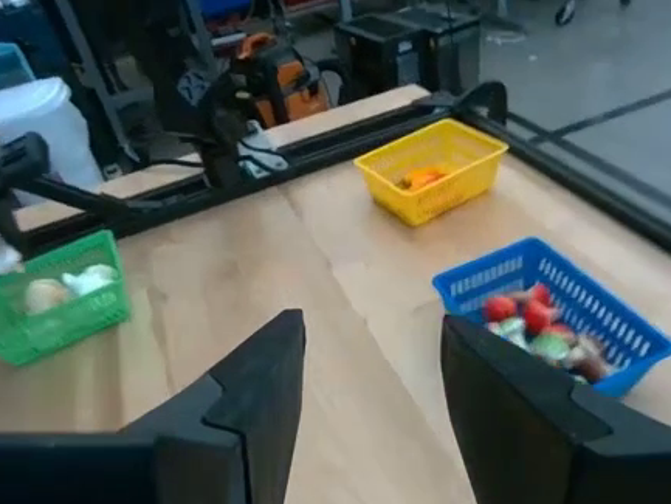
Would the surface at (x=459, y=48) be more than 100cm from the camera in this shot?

Yep.

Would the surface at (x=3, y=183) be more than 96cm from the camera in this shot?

Nope.

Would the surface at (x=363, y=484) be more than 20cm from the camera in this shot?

Yep.

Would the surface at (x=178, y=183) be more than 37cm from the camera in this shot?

Yep.

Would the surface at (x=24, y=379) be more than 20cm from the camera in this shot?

Yep.

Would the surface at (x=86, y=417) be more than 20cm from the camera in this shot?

Yep.

